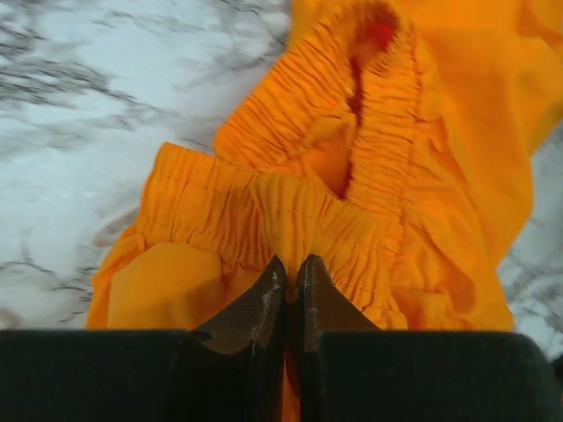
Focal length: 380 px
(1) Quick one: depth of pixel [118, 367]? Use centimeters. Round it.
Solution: 3 cm
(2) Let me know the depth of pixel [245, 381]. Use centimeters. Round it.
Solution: 6 cm
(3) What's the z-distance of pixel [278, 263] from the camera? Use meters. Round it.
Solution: 0.13 m
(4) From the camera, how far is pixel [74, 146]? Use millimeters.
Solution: 213 mm
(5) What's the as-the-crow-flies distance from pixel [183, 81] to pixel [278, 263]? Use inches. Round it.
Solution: 6 in
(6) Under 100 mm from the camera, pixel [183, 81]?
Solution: nope
